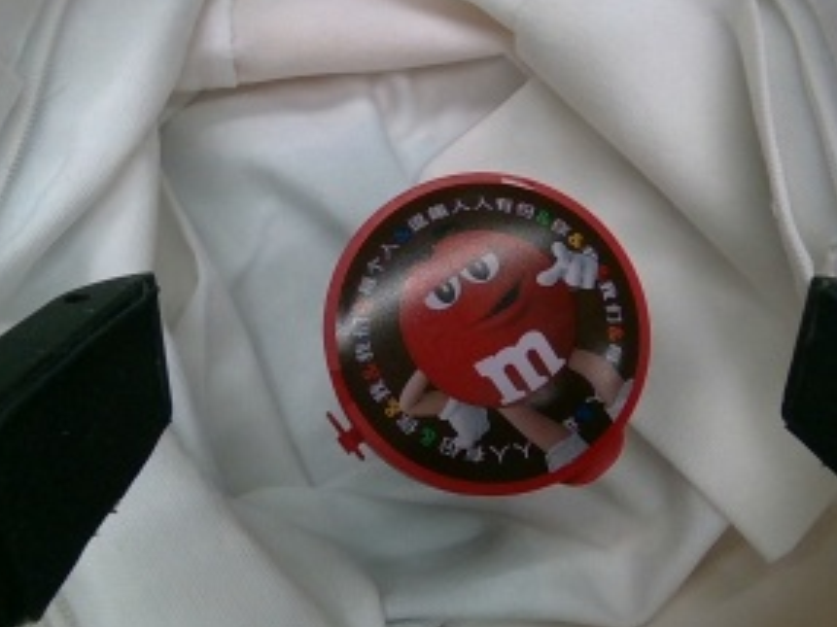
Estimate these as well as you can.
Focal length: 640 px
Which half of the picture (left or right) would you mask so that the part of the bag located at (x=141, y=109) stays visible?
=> Right.
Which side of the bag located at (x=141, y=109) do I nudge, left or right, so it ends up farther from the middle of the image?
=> Right.
